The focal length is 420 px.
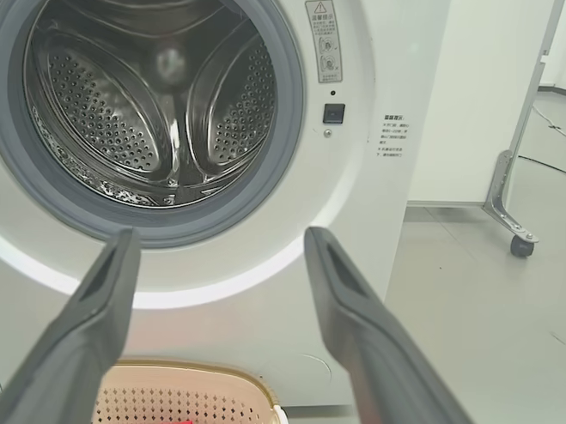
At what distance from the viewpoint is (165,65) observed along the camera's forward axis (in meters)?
0.733

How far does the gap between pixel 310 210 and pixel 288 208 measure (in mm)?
25

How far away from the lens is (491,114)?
3.921 ft

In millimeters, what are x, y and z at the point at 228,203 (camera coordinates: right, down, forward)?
(-62, -8, 473)

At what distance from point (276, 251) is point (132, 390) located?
27.6 centimetres

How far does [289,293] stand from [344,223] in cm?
11.7

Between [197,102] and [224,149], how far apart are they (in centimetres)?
10.6

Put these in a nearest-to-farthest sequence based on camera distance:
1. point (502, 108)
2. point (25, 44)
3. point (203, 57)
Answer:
1. point (25, 44)
2. point (203, 57)
3. point (502, 108)

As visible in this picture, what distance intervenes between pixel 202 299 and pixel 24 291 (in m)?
0.216

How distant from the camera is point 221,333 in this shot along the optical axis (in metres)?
0.556

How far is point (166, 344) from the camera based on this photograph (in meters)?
0.552

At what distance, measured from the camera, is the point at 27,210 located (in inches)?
17.27

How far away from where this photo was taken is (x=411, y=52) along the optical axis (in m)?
0.405

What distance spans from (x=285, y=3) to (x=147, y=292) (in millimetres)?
358

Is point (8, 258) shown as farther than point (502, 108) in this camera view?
No

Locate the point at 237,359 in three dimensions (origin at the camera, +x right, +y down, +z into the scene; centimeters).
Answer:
(-6.4, 20.8, 59.1)

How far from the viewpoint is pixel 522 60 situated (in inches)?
44.51

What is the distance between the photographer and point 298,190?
470 mm

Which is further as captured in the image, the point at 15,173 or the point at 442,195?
the point at 442,195

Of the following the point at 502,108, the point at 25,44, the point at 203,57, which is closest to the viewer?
the point at 25,44

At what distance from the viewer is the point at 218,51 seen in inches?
29.18

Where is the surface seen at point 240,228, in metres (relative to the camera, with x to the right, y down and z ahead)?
(-0.049, 0.020, 0.486)
